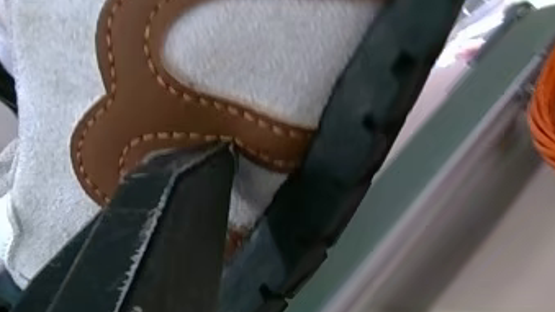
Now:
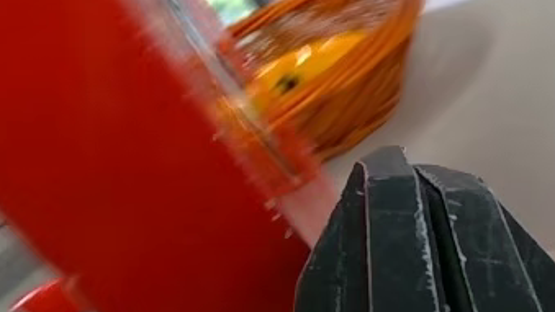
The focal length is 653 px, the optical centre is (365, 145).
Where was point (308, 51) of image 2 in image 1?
out of view
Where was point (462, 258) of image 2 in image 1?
on the gripper
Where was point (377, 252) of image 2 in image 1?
on the gripper
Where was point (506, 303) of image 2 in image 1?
on the gripper
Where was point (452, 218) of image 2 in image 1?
on the gripper
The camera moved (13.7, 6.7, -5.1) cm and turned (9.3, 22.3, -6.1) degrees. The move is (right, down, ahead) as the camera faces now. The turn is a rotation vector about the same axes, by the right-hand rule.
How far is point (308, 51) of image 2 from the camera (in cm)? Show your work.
Match in image 1: out of view, so can't triangulate
Depth by eye ≈ 54.6 cm
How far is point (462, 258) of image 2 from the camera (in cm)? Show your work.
Match in image 1: it moves with the camera, so can't triangulate
Depth by eye ≈ 6.9 cm
